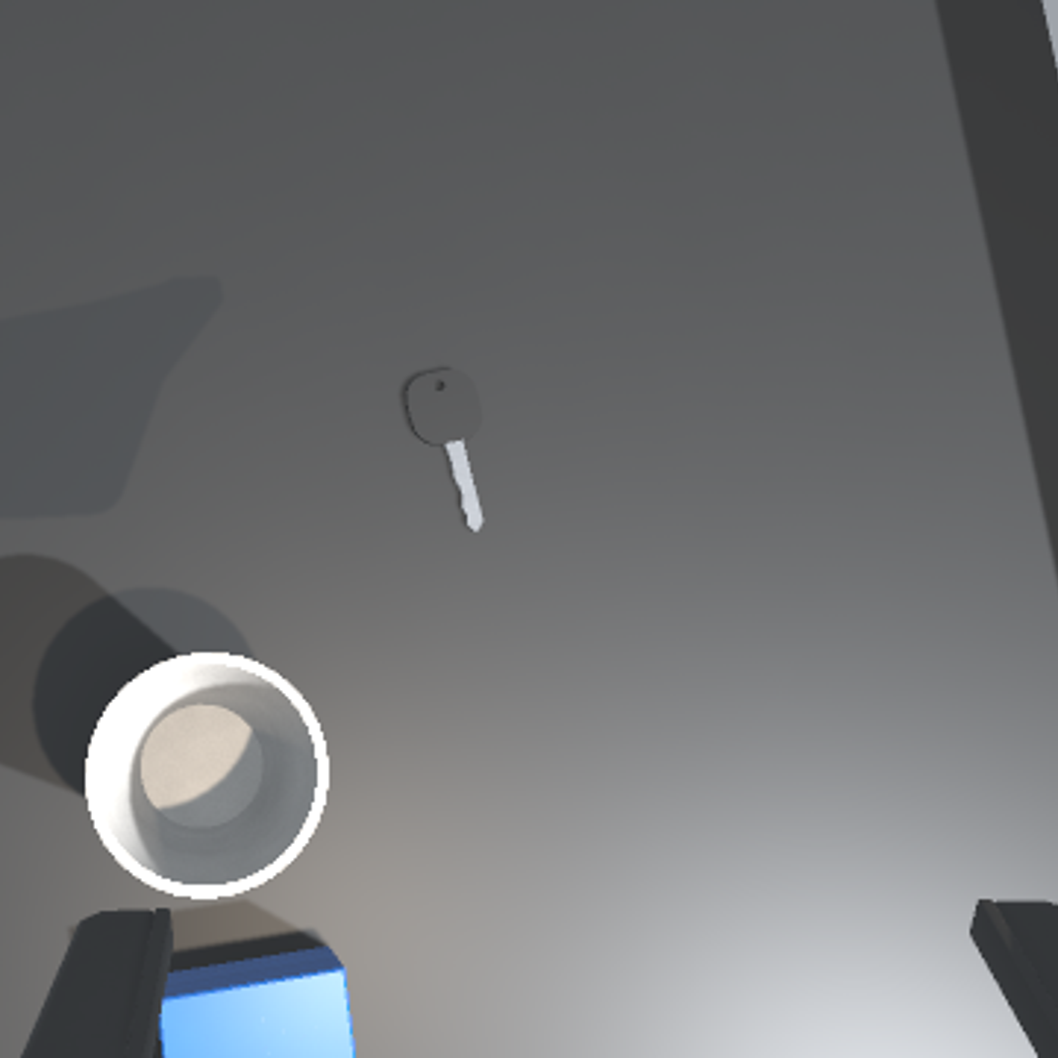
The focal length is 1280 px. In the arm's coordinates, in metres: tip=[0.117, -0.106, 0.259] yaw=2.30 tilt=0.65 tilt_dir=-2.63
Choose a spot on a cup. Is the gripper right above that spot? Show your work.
Cup: at (207, 774)
Going straight down, the gripper lands at: (287, 783)
Offset right in the image ~ -0.025 m
Offset up in the image ~ 0.002 m
Image right, in the arm's axes = (cos(yaw), sin(yaw)) = (cos(2.30), sin(2.30)) = (-0.666, 0.746)
Image up, in the arm's axes = (-sin(yaw), cos(yaw)) = (-0.746, -0.666)
Move = offset right * image right + offset up * image up = -0.025 * (-0.666, 0.746) + 0.002 * (-0.746, -0.666) = (0.015, -0.020) m
New position = tip + move = (0.117, -0.106) + (0.015, -0.020) = (0.132, -0.126) m
Length of the move = sqrt(0.015**2 + (-0.020)**2) = 0.025 m
Lined up (within 0.02 m)? 0.025 >= 0.02, so no
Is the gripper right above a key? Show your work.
Key: at (448, 427)
Going straight down, the gripper lands at: (287, 783)
Offset right in the image ~ 0.063 m
Offset up in the image ~ 0.126 m
Image right, in the arm's axes = (cos(yaw), sin(yaw)) = (cos(2.30), sin(2.30)) = (-0.666, 0.746)
Image up, in the arm's axes = (-sin(yaw), cos(yaw)) = (-0.746, -0.666)
Move = offset right * image right + offset up * image up = 0.063 * (-0.666, 0.746) + 0.126 * (-0.746, -0.666) = (-0.136, -0.037) m
New position = tip + move = (0.117, -0.106) + (-0.136, -0.037) = (-0.019, -0.143) m
Length of the move = sqrt((-0.136)**2 + (-0.037)**2) = 0.141 m
Lined up (within 0.02 m)? 0.141 >= 0.02, so no
